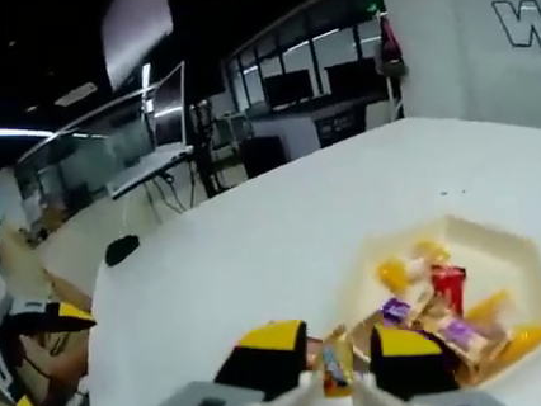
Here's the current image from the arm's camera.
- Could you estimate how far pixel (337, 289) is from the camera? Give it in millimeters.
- 269 mm
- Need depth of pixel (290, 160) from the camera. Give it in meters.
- 2.548 m
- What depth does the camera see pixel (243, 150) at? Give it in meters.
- 2.747 m
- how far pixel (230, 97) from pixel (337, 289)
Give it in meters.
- 5.509 m
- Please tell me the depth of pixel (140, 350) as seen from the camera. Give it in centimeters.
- 26.3 cm
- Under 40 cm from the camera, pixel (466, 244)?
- yes
